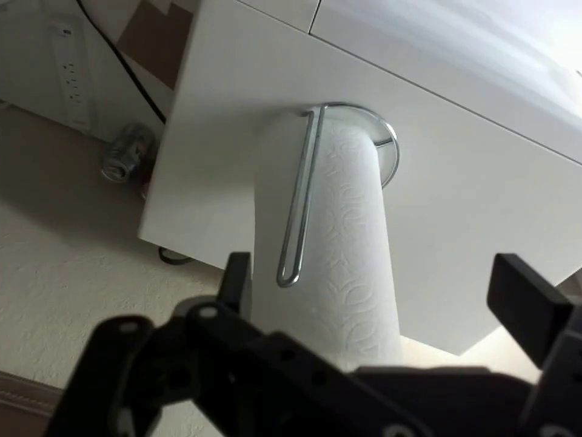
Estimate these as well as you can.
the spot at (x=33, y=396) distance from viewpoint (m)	0.549
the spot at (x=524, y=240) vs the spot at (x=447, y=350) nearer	spot at (x=524, y=240)
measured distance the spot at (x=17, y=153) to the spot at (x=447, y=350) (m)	0.807
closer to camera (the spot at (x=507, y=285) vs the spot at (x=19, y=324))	spot at (x=507, y=285)
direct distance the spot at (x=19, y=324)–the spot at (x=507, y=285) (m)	0.652
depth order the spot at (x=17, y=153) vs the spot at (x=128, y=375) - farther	spot at (x=17, y=153)
